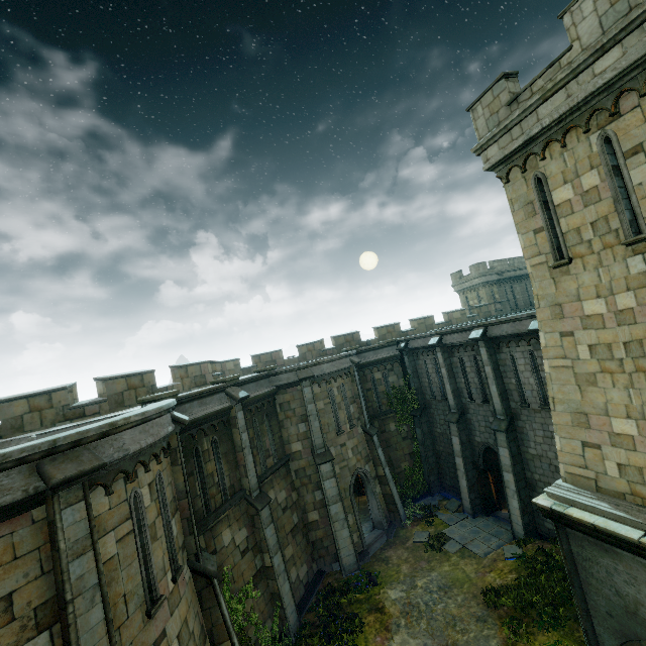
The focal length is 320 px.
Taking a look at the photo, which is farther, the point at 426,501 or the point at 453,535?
the point at 426,501

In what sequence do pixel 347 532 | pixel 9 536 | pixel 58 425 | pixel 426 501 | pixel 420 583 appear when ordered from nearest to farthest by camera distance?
pixel 9 536 < pixel 58 425 < pixel 420 583 < pixel 347 532 < pixel 426 501

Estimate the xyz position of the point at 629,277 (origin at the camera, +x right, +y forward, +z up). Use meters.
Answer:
(6.88, 7.26, 1.03)

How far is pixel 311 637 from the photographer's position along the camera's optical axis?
1246cm

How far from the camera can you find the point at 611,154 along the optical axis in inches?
288

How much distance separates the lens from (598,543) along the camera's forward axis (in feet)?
26.7

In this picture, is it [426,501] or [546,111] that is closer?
[546,111]

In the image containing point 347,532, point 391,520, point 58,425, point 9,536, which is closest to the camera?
point 9,536

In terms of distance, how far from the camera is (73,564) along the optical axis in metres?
5.65

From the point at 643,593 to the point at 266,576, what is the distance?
1197cm

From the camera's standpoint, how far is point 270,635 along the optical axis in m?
12.0

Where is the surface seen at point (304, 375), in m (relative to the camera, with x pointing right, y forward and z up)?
(-0.98, 16.97, -2.78)

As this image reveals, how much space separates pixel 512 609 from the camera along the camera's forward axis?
456 inches

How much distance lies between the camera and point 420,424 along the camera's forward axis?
21.4 m

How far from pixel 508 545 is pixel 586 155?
52.0 feet

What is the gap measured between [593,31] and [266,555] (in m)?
18.7

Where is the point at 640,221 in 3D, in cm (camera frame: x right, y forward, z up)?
(680, 692, 217)

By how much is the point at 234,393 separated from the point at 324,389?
5737 mm

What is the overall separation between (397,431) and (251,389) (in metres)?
11.2

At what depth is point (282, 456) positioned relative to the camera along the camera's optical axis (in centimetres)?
1662

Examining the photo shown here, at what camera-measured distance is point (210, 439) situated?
1273 centimetres

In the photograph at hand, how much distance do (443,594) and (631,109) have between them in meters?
17.0

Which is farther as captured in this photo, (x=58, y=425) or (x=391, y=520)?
(x=391, y=520)
